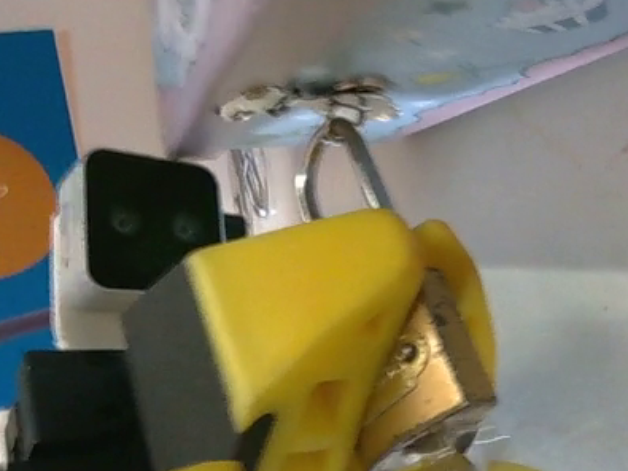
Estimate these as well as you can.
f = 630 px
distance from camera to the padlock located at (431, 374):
9.5cm
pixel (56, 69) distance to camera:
74.2cm
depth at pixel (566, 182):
14.8cm
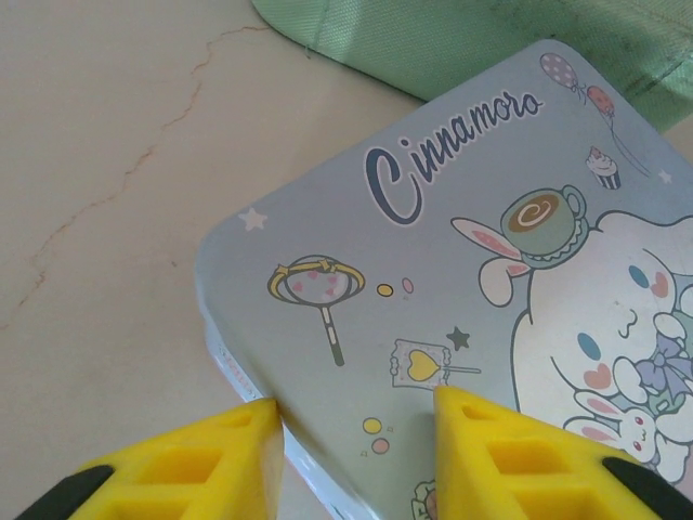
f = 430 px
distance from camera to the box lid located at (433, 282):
11.2cm
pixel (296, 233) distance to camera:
10.7cm
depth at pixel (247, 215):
10.6cm
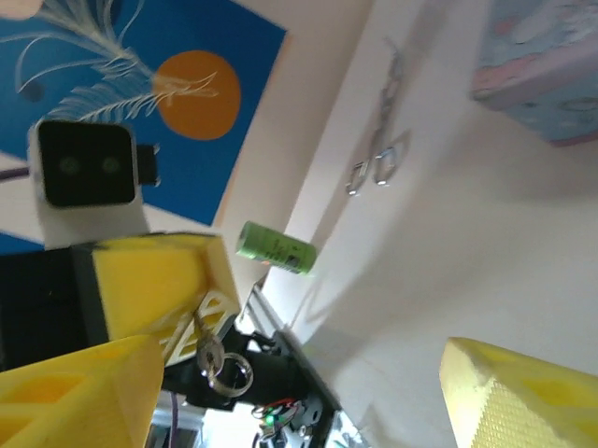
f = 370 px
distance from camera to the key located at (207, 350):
12.5cm
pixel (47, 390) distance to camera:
7.3cm
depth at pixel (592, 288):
19.4cm
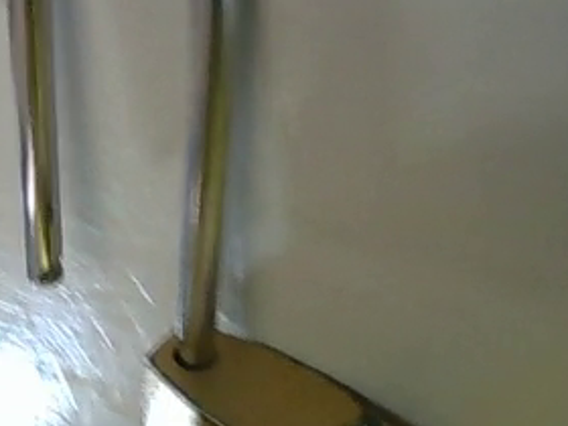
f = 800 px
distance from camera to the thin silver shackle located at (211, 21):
7.0cm
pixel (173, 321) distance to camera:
10.0cm
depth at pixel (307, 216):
7.8cm
